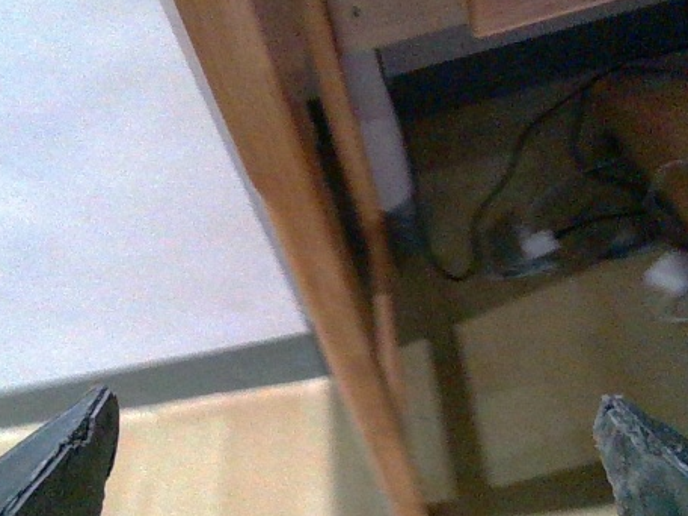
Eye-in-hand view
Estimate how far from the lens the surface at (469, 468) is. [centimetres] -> Approx. 80.0 cm.
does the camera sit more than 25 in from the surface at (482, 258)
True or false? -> True.
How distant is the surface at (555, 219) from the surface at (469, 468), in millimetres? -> Approx. 509 mm.
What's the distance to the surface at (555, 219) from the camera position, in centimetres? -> Approx. 110.6 cm.
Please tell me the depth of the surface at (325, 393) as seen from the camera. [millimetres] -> Approx. 944 mm.
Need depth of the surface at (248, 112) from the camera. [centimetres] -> Approx. 32.6 cm.
